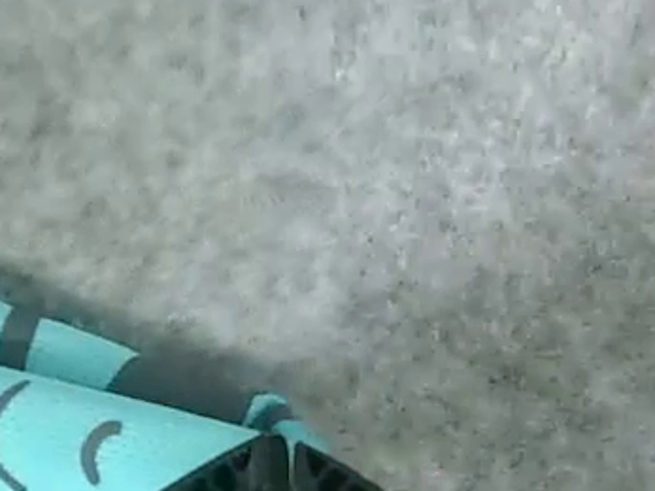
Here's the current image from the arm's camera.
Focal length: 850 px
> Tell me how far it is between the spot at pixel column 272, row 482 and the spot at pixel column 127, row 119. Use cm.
6.1
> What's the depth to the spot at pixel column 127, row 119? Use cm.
13.7
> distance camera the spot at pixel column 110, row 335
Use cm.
14.0
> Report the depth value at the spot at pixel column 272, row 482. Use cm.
11.7
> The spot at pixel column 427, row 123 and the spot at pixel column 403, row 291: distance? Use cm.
2.8
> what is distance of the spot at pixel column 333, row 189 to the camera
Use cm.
14.0
